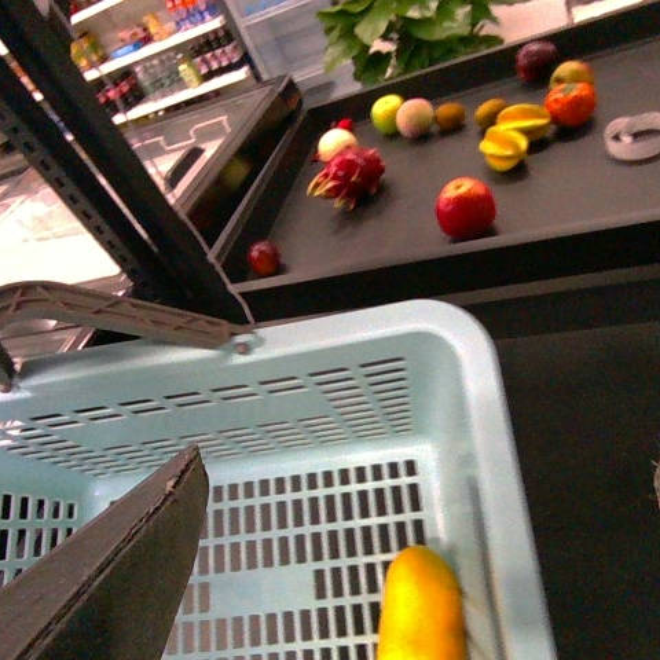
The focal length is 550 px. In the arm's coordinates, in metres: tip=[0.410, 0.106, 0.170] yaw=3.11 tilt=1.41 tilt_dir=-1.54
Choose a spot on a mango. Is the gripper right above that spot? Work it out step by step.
Mango: pixel (422, 605)
Spot straight below the gripper: below the image
Offset right in the image ≈ -0.073 m
Offset up in the image ≈ 0.083 m
Image right, in the arm's axes = (cos(yaw), sin(yaw)) = (cos(3.11), sin(3.11)) = (-1.000, 0.032)
Image up, in the arm's axes = (-sin(yaw), cos(yaw)) = (-0.032, -1.000)
Move = offset right * image right + offset up * image up = -0.073 * (-1.000, 0.032) + 0.083 * (-0.032, -1.000) = (0.070, -0.085) m
Goal = tip + move = (0.410, 0.106) + (0.070, -0.085) = (0.480, 0.021) m
Length of the move = sqrt(0.070^2 + (-0.085)^2) = 0.110 m
Lined up (within 0.02 m)? 0.110 >= 0.02, so no
